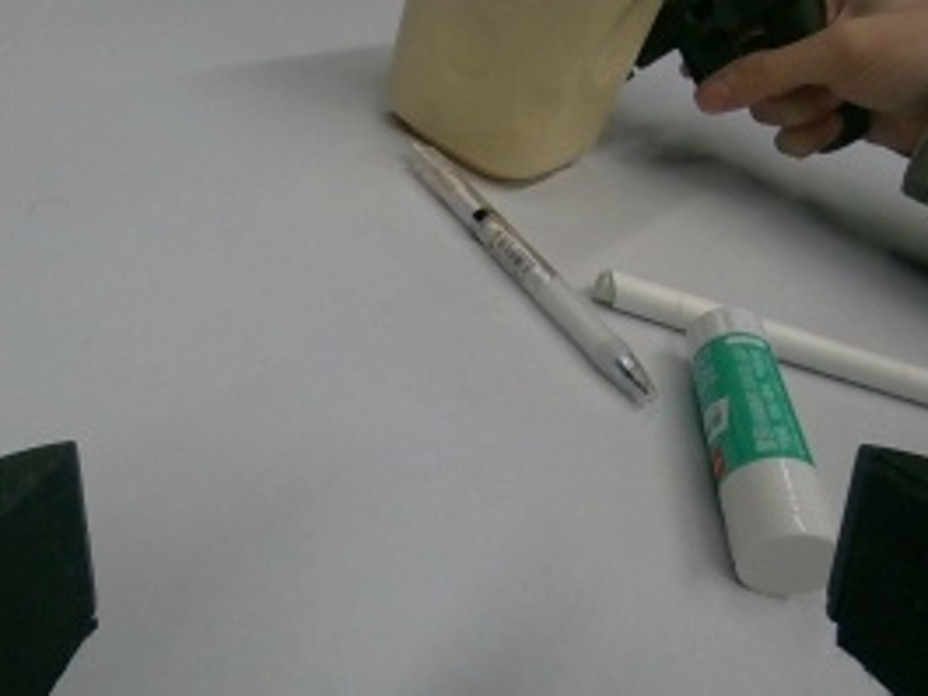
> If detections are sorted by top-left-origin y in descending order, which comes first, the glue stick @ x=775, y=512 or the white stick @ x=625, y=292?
the glue stick
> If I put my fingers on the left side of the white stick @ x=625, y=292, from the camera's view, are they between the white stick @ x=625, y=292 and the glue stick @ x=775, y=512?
no
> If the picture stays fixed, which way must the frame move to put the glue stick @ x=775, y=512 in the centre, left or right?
right
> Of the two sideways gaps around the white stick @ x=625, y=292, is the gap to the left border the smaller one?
no
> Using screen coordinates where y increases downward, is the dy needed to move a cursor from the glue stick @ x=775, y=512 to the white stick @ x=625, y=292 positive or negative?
negative
